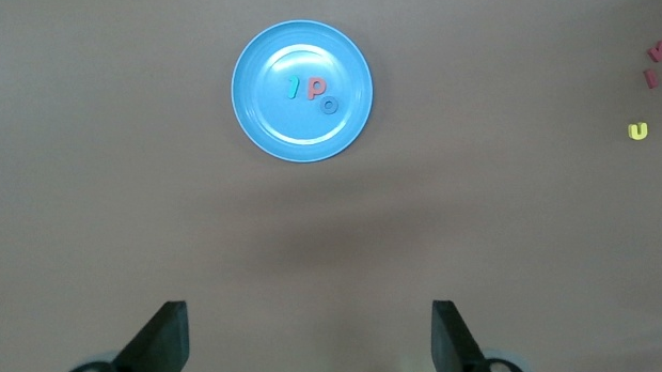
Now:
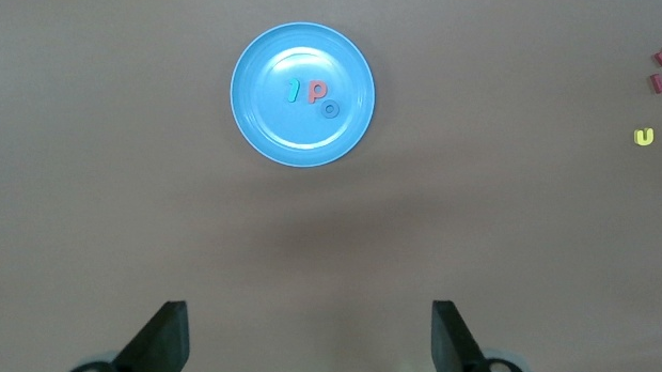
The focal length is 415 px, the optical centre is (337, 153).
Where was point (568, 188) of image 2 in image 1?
[565, 183]
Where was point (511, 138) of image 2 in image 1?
[508, 133]
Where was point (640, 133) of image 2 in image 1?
[634, 127]
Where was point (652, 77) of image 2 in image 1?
[645, 72]
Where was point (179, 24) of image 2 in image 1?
[182, 22]
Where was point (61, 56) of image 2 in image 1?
[66, 54]
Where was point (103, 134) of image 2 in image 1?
[106, 131]
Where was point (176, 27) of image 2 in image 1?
[178, 26]
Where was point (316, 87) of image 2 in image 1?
[315, 83]
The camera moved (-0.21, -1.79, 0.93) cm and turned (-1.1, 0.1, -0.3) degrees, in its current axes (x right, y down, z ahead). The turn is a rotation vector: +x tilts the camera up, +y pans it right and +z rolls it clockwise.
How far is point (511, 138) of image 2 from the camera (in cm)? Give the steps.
Match in image 1: (508, 133)
Lens distortion: small
Corrected for the turn = (508, 133) rotated by (1.1, -0.1, 0.3) degrees = (507, 126)
Parallax in y = 126 − 138 = -12 px
Pixels from centre = 126 − 153 = -27 px
Depth = (focal length × move down − pixels from centre × move ahead) / parallax = (415 × (-1.79) − (-27) × 0.93) / (-12) = (-742.85 − (-25.11)) / (-12) = -717.74 / (-12) = 59.8 cm
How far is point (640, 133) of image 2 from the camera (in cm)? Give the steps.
Match in image 1: (634, 127)
Lens distortion: small
Corrected for the turn = (634, 127) rotated by (1.1, -0.1, 0.3) degrees = (633, 121)
Parallax in y = 121 − 133 = -12 px
Pixels from centre = 121 − 153 = -32 px
Depth = (focal length × move down − pixels from centre × move ahead) / parallax = (415 × (-1.79) − (-32) × 0.93) / (-12) = (-742.85 − (-29.76)) / (-12) = -713.09 / (-12) = 59.4 cm
